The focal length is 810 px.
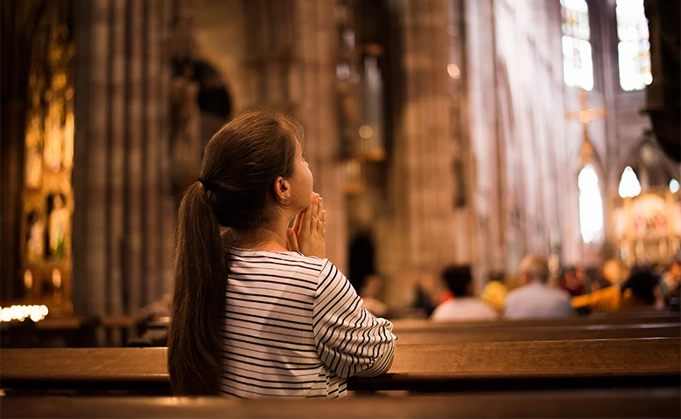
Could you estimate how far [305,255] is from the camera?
7.16 ft

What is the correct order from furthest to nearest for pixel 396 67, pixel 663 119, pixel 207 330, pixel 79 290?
pixel 396 67 > pixel 79 290 > pixel 663 119 > pixel 207 330

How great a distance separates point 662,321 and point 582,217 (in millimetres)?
32275

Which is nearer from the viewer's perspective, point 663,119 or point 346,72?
point 663,119

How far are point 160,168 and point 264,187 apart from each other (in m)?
8.20

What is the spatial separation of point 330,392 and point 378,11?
16664 millimetres

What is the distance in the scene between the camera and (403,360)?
222cm

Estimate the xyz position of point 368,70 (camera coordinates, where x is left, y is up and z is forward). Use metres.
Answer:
(-0.57, 2.81, 16.41)

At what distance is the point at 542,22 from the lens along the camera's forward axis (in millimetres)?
33656

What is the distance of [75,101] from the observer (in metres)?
10.1

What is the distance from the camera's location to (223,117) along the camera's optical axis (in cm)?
1636

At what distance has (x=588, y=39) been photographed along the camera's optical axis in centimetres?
3734

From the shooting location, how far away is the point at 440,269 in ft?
55.7

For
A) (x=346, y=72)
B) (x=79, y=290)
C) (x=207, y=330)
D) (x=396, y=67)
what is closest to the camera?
(x=207, y=330)

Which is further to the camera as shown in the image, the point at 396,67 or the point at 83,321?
the point at 396,67

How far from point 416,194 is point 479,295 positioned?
10.4 ft

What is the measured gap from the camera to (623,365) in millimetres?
2129

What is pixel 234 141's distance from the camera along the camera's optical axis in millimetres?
2008

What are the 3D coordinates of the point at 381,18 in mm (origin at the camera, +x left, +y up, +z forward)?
(-915, 4211, 17922)

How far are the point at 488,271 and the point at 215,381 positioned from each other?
61.0 ft

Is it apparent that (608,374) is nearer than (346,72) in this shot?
Yes

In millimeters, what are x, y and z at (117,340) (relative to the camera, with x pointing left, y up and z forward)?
(2273, -1330, 8273)

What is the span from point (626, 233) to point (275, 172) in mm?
29154
